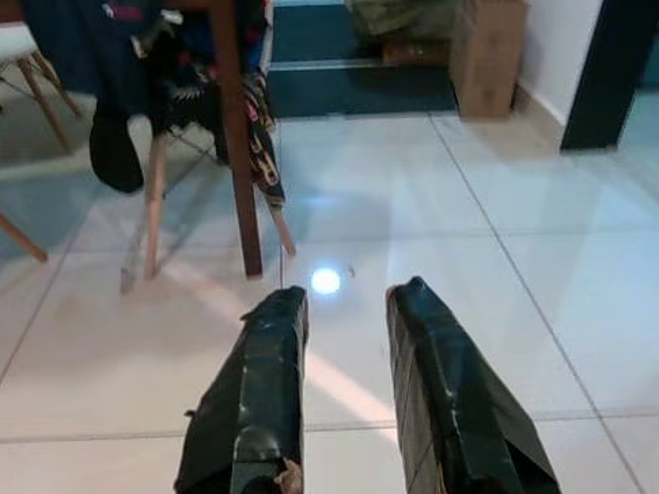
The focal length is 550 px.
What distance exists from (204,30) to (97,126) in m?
0.29

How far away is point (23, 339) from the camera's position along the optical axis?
1.17 m

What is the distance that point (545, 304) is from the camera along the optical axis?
1.25 m

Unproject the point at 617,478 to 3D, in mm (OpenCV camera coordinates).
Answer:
(464, 374, 930)

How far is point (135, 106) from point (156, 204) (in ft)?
0.99

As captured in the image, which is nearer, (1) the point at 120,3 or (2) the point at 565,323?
(1) the point at 120,3

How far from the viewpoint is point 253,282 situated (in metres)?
1.32

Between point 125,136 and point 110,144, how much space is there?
4.4 cm

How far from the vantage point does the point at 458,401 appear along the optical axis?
2.79 inches

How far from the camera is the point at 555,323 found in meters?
1.20

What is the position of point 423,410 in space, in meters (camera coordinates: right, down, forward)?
(0.012, 0.022, 0.075)

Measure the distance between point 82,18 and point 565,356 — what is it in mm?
1076

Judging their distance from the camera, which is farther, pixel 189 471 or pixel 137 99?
pixel 137 99

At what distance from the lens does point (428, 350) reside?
8.0cm

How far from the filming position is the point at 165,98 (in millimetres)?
1042

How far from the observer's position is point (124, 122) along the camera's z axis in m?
1.06

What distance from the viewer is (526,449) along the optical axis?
0.223ft

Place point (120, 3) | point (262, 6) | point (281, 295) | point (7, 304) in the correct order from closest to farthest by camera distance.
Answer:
point (281, 295)
point (120, 3)
point (262, 6)
point (7, 304)

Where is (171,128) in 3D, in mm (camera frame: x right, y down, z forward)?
(-311, -235, 1071)

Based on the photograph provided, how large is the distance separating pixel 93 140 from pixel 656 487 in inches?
47.05

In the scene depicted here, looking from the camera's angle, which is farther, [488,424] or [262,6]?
[262,6]

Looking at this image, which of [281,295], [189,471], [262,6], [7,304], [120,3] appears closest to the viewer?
[189,471]

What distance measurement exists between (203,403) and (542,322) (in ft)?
4.04
